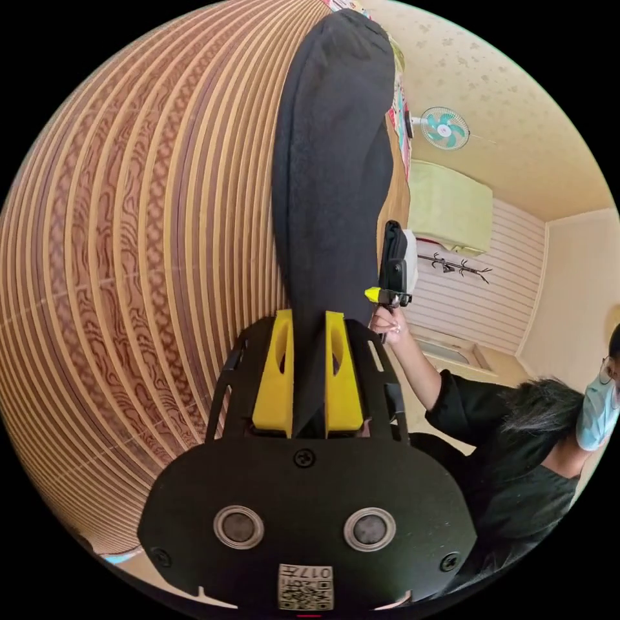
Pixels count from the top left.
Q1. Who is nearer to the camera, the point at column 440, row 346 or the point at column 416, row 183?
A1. point at column 416, row 183

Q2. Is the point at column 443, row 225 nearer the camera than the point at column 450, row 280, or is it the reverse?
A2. point at column 443, row 225

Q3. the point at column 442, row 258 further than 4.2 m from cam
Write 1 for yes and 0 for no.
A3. 0

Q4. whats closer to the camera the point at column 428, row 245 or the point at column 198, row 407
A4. point at column 198, row 407

